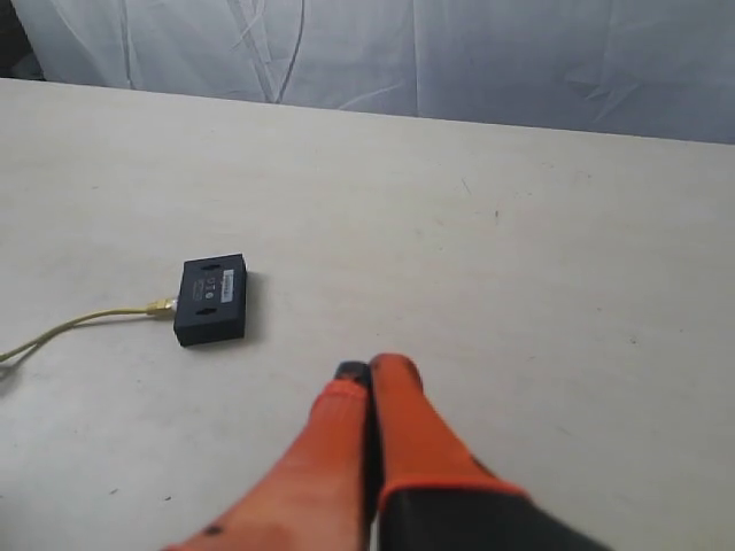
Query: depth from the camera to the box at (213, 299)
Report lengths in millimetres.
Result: around 475 millimetres
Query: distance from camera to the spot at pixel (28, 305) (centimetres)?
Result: around 51.7 centimetres
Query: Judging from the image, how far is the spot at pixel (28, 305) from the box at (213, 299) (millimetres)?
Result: around 183 millimetres
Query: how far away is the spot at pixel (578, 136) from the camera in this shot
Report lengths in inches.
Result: around 26.1 inches
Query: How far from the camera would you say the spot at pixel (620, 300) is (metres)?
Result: around 0.472 metres
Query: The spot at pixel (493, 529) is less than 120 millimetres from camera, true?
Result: yes
